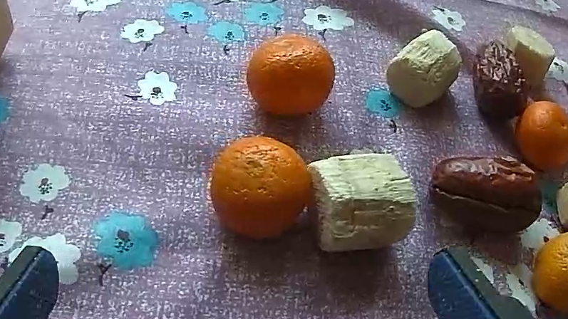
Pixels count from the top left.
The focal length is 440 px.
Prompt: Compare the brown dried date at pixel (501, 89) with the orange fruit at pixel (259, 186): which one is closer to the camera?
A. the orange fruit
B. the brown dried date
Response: A

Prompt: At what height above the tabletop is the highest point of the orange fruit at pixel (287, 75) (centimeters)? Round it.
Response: 3 cm

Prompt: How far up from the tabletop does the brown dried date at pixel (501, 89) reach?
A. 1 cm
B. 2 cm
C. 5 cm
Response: B

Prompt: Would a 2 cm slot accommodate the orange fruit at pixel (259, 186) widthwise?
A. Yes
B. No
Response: B

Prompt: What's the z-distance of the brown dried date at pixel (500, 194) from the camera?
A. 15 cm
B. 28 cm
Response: A

